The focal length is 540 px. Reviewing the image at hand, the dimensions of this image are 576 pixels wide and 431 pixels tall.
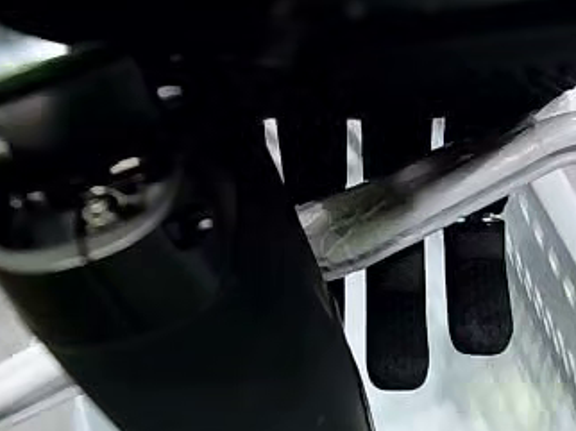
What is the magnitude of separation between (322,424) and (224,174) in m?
0.04

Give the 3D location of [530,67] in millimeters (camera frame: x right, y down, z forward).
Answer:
(30, -18, 67)

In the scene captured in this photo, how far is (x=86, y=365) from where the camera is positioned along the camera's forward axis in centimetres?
6.3

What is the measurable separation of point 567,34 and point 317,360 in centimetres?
5.1

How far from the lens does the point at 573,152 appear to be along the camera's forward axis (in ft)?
0.32

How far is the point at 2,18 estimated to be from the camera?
0.200ft

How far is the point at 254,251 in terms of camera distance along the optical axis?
65 millimetres

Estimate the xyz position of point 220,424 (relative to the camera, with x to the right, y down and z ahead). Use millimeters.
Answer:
(-9, 28, 72)

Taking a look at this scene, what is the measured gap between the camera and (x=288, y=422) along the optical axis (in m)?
0.07

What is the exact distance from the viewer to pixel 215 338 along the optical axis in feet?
0.21

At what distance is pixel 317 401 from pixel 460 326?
0.06m

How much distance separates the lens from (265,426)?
7.4 centimetres

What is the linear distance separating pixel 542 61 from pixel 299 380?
0.169 feet

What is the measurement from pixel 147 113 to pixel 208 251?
0.02 m

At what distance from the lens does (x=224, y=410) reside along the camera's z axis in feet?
0.23

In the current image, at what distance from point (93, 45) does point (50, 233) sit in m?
0.02

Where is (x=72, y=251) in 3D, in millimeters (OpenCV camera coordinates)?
(-21, 4, 57)

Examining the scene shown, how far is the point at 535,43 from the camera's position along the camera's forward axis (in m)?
0.06
